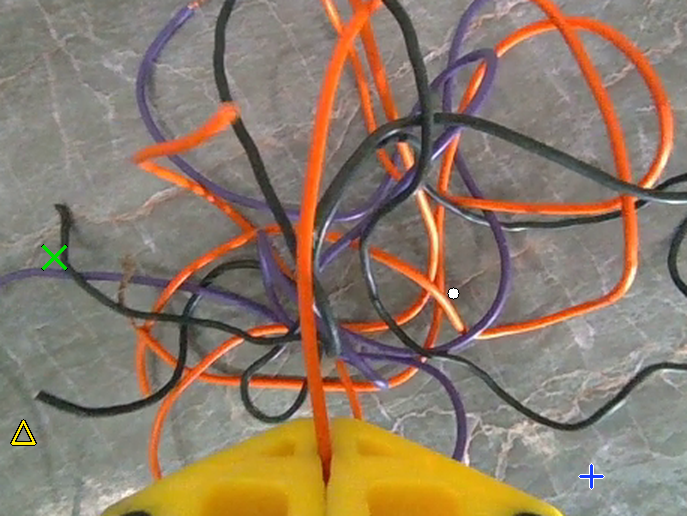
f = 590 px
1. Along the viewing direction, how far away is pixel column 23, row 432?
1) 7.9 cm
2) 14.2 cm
2
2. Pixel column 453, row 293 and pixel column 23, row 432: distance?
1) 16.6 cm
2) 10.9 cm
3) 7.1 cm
2
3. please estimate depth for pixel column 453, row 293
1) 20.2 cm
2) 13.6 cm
2
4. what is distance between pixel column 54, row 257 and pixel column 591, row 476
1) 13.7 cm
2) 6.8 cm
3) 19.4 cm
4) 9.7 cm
1
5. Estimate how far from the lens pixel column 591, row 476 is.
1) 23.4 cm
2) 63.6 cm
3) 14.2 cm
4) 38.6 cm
3
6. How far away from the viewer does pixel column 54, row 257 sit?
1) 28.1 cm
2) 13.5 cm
2
